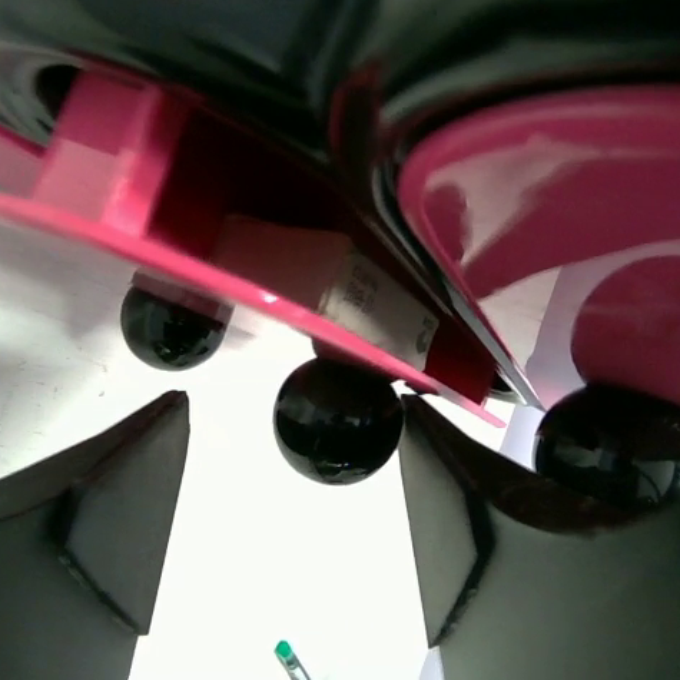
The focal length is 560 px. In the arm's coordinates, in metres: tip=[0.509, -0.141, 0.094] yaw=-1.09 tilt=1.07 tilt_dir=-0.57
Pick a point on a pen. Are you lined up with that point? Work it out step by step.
Pen: pixel (289, 656)
Spot straight below the gripper: (101, 339)
Offset right in the image ≈ 0.098 m
Offset up in the image ≈ -0.273 m
Image right, in the arm's axes = (cos(yaw), sin(yaw)) = (cos(-1.09), sin(-1.09)) = (0.462, -0.887)
Image up, in the arm's axes = (-sin(yaw), cos(yaw)) = (0.887, 0.462)
Move = offset right × image right + offset up × image up = 0.098 × (0.462, -0.887) + (-0.273) × (0.887, 0.462) = (-0.197, -0.213) m
New position = tip + move = (0.509, -0.141) + (-0.197, -0.213) = (0.312, -0.354) m
Distance to move = √((-0.197)² + (-0.213)²) = 0.290 m
Lined up (within 0.02 m)? 0.290 ≥ 0.02, so no
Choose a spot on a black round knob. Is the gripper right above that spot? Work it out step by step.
Black round knob: pixel (338, 420)
Spot straight below the gripper: (101, 339)
Offset right in the image ≈ -0.017 m, ignoring height (the point only appears right of the landing spot because of the viewpoint)
Offset up in the image ≈ 0.013 m, ignoring height (the point only appears below the landing spot because of the viewpoint)
Image right, in the arm's axes = (cos(yaw), sin(yaw)) = (cos(-1.09), sin(-1.09)) = (0.462, -0.887)
Image up, in the arm's axes = (-sin(yaw), cos(yaw)) = (0.887, 0.462)
Move = offset right × image right + offset up × image up = -0.017 × (0.462, -0.887) + 0.013 × (0.887, 0.462) = (0.004, 0.021) m
New position = tip + move = (0.509, -0.141) + (0.004, 0.021) = (0.513, -0.120) m
Distance to move = √(0.004² + 0.021²) = 0.021 m
Lined up (within 0.02 m)? 0.021 ≥ 0.02, so no
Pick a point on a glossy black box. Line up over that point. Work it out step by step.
Glossy black box: pixel (222, 50)
Spot straight below the gripper: (101, 339)
Offset right in the image ≈ -0.064 m, ignoring height (the point only appears right of the landing spot because of the viewpoint)
Offset up in the image ≈ 0.081 m
Image right, in the arm's axes = (cos(yaw), sin(yaw)) = (cos(-1.09), sin(-1.09)) = (0.462, -0.887)
Image up, in the arm's axes = (-sin(yaw), cos(yaw)) = (0.887, 0.462)
Move = offset right × image right + offset up × image up = -0.064 × (0.462, -0.887) + 0.081 × (0.887, 0.462) = (0.042, 0.094) m
New position = tip + move = (0.509, -0.141) + (0.042, 0.094) = (0.551, -0.047) m
Distance to move = √(0.042² + 0.094²) = 0.103 m
Lined up before moving (within 0.02 m)? 0.103 ≥ 0.02, so no
